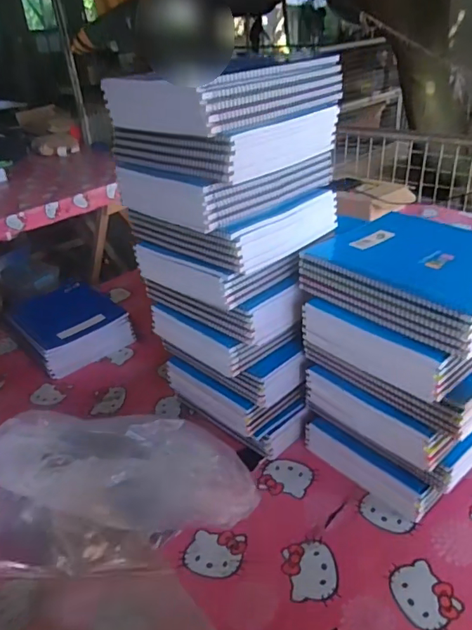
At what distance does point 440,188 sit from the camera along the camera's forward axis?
1849mm

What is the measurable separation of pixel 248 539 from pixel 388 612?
20.0 centimetres

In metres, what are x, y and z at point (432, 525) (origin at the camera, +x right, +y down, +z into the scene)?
(0.277, 0.297, 0.694)

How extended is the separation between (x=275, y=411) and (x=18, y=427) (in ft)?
1.25

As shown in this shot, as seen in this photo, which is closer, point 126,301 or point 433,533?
point 433,533

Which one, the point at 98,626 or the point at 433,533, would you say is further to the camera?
the point at 433,533

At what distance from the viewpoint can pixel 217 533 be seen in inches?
28.04

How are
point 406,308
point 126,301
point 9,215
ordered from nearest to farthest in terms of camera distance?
1. point 406,308
2. point 126,301
3. point 9,215

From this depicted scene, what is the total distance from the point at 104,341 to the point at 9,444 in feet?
1.62

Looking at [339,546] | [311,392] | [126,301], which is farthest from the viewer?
[126,301]

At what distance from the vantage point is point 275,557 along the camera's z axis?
0.67 meters

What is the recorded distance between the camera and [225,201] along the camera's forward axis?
613 millimetres

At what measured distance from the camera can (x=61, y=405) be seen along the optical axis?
3.262ft

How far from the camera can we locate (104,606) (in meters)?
0.64

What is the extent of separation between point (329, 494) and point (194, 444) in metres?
0.24

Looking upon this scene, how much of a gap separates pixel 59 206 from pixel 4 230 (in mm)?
313

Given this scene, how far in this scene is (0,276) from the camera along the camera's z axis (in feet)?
8.34

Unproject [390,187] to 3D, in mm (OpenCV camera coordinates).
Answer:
(574, -472, 1828)

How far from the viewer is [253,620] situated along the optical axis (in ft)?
1.98

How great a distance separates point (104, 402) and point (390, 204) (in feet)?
4.01

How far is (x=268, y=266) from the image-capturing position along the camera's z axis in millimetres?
674

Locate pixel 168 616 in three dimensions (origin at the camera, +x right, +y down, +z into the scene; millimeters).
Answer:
(-85, 380, 620)

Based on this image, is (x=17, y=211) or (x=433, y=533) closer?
(x=433, y=533)
